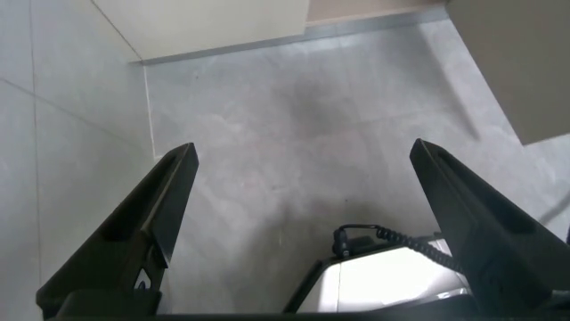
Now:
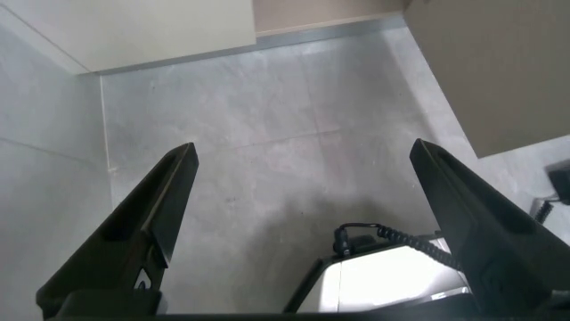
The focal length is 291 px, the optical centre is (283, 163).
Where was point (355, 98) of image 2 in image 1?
[394, 89]
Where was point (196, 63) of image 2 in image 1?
[238, 54]
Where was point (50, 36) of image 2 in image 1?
[114, 22]
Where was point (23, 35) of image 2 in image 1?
[91, 21]
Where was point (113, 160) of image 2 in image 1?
[158, 149]
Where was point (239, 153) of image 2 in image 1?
[282, 142]
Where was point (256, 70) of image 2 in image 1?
[296, 61]
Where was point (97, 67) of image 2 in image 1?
[148, 55]
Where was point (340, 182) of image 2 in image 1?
[382, 170]
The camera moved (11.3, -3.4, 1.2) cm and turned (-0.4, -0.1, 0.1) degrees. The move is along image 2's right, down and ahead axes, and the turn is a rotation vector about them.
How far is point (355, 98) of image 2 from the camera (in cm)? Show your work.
Same point in image 1: (394, 89)
Lens distortion: small
Without the rotation = (394, 89) rotated by (0.4, 0.1, -0.1) degrees = (395, 87)
Parallax in x = 395 - 355 = 40 px
Pixels from centre = 395 - 283 = 112 px
Depth = (focal length × move right - pixels from centre × move ahead) / parallax = (291 × 11.3 - 112 × 1.2) / 40 = (3288.3 - 134.4) / 40 = 3153.9 / 40 = 78.8 cm
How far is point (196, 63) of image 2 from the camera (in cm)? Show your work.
Same point in image 1: (238, 54)
Lens distortion: small
Without the rotation = (238, 54) rotated by (0.4, 0.1, -0.1) degrees = (238, 52)
Parallax in x = 238 - 196 = 42 px
Pixels from centre = 238 - 283 = -45 px
Depth = (focal length × move right - pixels from centre × move ahead) / parallax = (291 × 11.3 - (-45) × 1.2) / 42 = (3288.3 - (-54)) / 42 = 3342.3 / 42 = 79.6 cm
